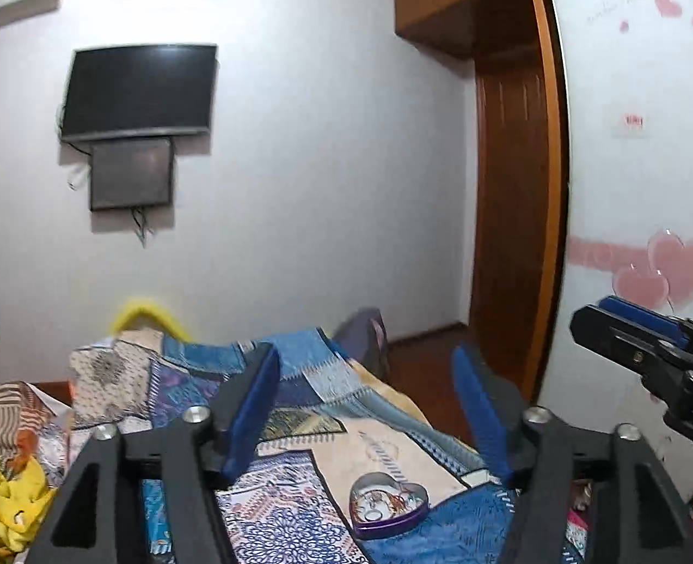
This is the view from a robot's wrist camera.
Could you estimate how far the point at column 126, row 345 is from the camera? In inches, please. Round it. Somewhere near 27 inches.
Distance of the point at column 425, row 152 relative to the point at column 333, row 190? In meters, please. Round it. I'd say 0.69 meters.
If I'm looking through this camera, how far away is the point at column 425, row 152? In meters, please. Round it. About 1.94 meters.
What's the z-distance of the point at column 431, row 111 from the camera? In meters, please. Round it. The depth is 1.91 meters.
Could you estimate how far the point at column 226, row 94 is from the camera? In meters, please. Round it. Roughly 1.32 meters from the viewpoint.
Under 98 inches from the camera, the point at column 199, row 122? Yes.
